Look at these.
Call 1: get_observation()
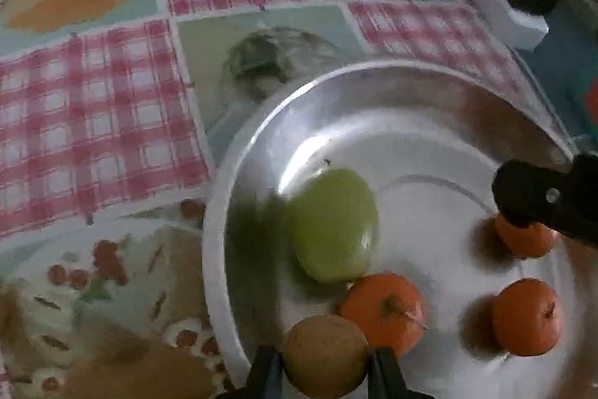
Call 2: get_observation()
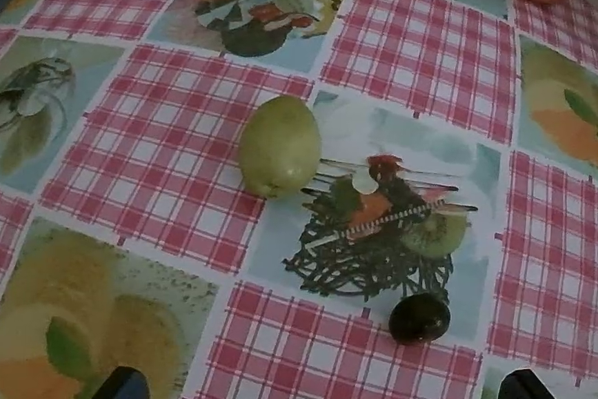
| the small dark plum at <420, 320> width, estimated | 2.8 cm |
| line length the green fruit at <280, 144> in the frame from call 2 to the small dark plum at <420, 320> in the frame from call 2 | 9.7 cm |
